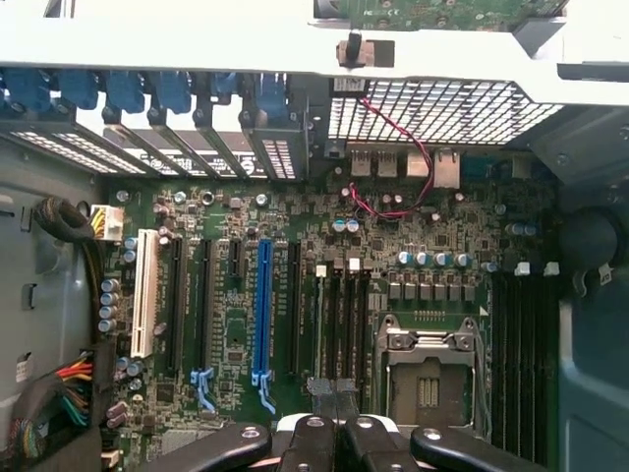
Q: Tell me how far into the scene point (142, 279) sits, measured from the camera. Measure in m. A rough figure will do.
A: Looks like 0.26 m.
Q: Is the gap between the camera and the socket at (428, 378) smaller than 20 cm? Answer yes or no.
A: no
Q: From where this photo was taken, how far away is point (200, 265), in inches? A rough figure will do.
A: 11 in or so.
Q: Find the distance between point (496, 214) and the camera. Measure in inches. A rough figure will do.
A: Roughly 11 in.
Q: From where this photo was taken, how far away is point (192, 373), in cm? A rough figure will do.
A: Looks like 26 cm.
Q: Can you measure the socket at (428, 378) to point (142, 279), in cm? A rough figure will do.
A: I get 21 cm.
